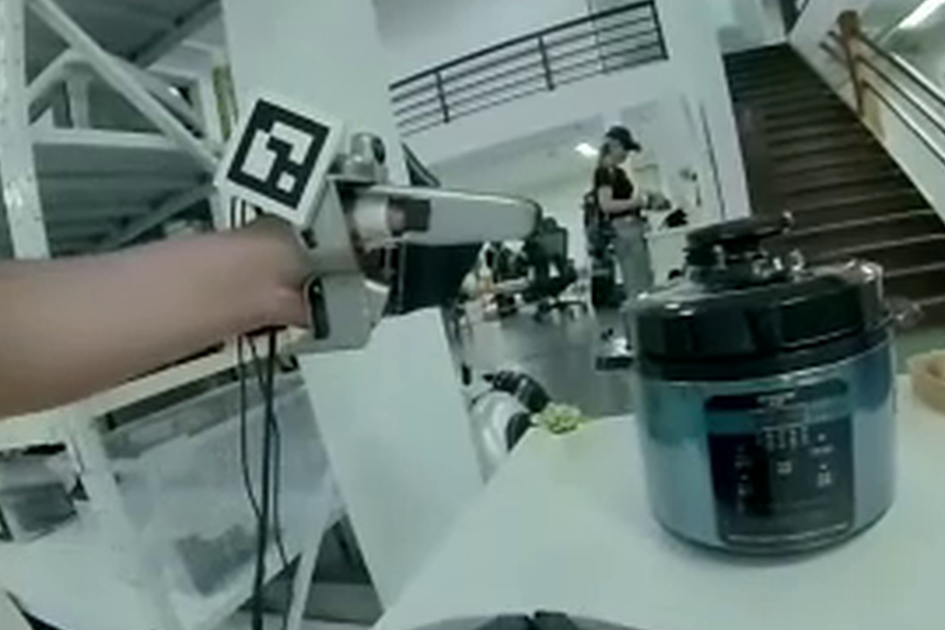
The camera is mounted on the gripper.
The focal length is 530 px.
Question: Width of the pressure cooker please.
Answer: 22cm

Question: what is distance of the pressure cooker to the camera
Answer: 38cm

